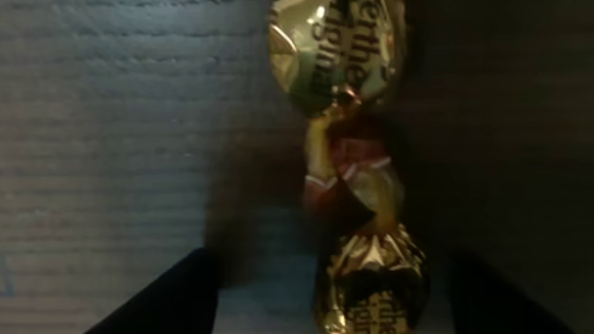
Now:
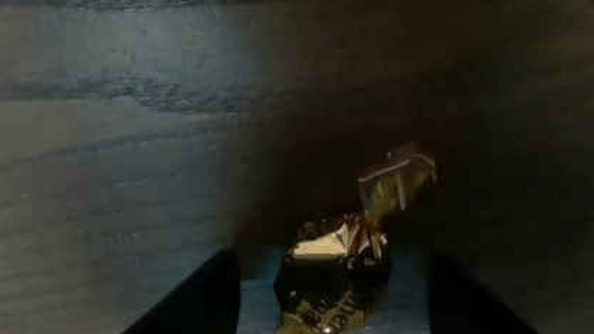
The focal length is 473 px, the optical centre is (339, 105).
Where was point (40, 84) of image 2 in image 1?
out of view
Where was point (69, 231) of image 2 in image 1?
out of view
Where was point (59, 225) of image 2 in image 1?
out of view
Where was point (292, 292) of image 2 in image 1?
on the gripper
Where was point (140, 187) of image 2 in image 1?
out of view
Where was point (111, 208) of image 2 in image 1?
out of view
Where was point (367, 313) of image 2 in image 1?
on the gripper
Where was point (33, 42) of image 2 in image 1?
out of view
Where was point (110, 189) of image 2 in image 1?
out of view
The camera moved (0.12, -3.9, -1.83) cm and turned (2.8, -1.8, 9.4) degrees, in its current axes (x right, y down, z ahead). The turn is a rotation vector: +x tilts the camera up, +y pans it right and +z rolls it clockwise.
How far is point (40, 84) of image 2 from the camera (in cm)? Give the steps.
Same point in image 1: out of view, so can't triangulate
Depth by eye ≈ 9.2 cm
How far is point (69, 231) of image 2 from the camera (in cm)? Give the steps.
Same point in image 1: out of view, so can't triangulate
Depth by eye ≈ 10.0 cm
